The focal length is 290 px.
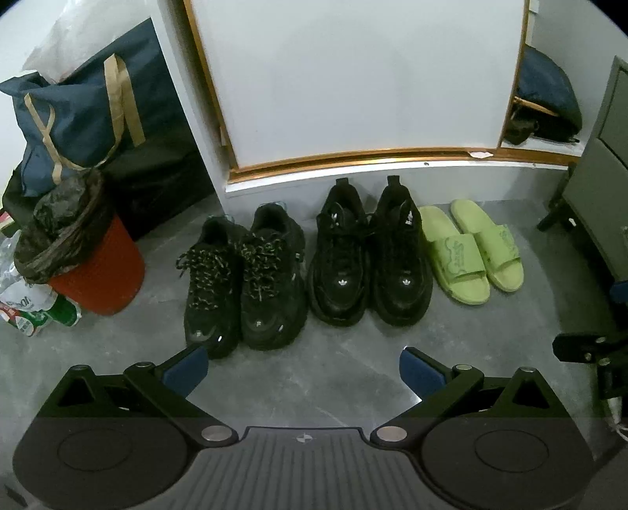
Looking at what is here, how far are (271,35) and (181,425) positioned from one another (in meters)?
0.48

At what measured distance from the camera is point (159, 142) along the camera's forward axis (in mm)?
528

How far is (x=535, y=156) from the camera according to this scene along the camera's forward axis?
50.8 cm

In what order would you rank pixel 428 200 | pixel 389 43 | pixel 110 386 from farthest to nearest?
pixel 428 200, pixel 389 43, pixel 110 386

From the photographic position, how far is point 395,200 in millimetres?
475

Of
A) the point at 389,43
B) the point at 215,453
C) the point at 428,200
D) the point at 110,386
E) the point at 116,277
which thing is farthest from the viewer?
the point at 428,200

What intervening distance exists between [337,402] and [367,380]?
0.189 ft

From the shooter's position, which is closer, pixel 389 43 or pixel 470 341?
pixel 389 43

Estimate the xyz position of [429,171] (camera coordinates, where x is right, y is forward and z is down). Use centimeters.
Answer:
(24.6, 52.0, -22.0)

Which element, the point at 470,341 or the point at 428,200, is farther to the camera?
the point at 428,200

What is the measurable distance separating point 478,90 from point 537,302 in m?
0.42

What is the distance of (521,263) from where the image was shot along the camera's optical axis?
1.550 ft

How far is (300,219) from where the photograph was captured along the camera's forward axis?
61.2cm

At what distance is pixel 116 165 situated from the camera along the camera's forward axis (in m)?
0.50

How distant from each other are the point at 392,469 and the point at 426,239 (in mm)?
543

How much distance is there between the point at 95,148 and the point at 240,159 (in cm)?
33.9

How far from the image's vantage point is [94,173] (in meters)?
0.43

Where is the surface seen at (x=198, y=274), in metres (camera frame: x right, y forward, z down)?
(-0.174, 0.451, -0.011)

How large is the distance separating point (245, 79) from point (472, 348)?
576mm

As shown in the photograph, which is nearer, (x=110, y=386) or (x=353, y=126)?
(x=110, y=386)

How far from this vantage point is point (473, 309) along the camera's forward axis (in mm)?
462

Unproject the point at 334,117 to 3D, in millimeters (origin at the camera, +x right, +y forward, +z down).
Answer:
(49, 454, -287)

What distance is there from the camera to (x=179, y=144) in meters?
0.55
